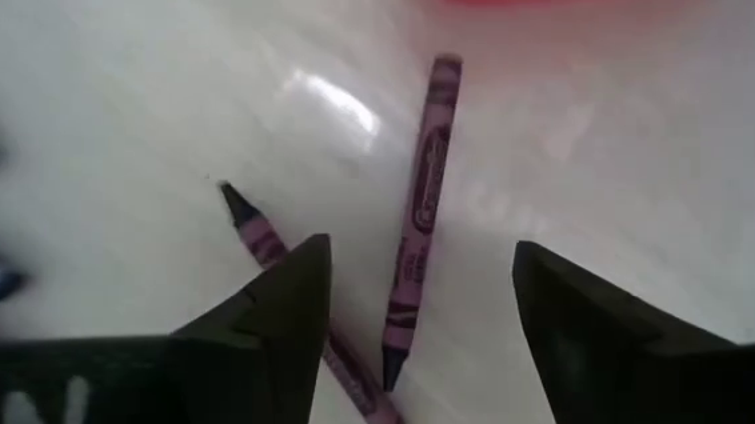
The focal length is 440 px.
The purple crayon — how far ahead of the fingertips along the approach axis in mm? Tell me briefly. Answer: That'd be 13 mm.
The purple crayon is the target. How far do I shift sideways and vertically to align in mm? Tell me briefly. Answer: Roughly 0 mm left and 7 mm up.
